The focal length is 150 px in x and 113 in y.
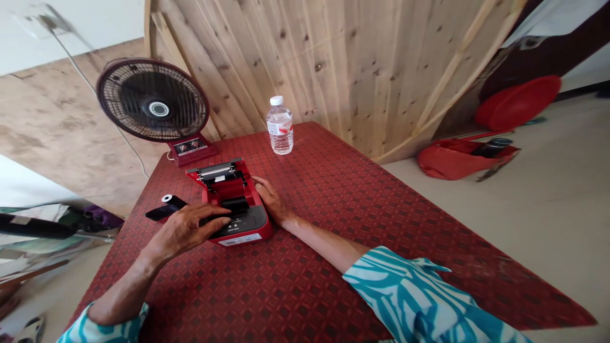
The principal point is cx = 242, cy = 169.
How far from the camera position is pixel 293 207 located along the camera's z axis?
0.359 metres

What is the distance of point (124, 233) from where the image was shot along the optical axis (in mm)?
408

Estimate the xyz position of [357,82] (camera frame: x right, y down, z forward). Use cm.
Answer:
(54.5, -54.8, 72.3)

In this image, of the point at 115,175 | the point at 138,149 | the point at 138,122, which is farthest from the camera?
the point at 115,175

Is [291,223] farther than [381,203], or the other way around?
[381,203]

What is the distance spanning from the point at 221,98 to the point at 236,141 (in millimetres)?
268

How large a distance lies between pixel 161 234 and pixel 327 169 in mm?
430

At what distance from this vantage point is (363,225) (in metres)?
0.300

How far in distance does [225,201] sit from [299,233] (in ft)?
0.563

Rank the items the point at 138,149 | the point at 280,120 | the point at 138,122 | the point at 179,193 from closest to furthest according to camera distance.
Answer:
1. the point at 280,120
2. the point at 179,193
3. the point at 138,122
4. the point at 138,149

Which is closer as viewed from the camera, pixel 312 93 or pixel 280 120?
pixel 280 120

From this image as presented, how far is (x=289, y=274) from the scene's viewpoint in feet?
0.857

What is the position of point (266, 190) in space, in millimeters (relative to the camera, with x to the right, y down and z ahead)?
(51, 58, 317)

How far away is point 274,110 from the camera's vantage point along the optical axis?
0.402m

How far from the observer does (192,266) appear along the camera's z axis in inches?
11.89

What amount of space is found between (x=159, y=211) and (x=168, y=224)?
0.635ft

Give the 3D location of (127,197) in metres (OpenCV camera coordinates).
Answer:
(-0.842, 0.263, 1.122)

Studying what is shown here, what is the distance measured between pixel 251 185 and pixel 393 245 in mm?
282

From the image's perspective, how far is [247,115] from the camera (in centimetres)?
75.7

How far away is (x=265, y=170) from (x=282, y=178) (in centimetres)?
6.7

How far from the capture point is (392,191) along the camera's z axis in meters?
0.342

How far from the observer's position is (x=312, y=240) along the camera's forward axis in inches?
10.39

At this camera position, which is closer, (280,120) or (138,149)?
(280,120)
